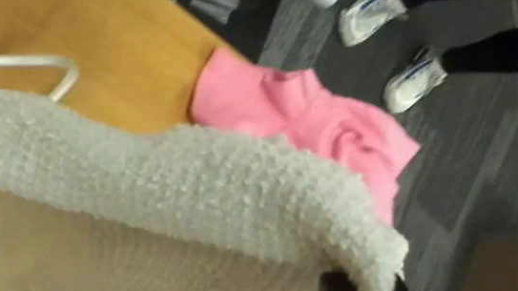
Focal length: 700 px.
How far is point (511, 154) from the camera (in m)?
2.163
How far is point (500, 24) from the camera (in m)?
2.085
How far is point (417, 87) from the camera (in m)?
1.825
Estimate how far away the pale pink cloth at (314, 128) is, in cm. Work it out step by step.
Physical size ≈ 16.9 cm
Edges: (202, 69), (399, 173)
Apparent size = √((399 - 202)² + (173 - 69)²) = 223 px
Depth = focal length × physical size / apparent size = 700 × 16.9 / 223 = 53.0 cm
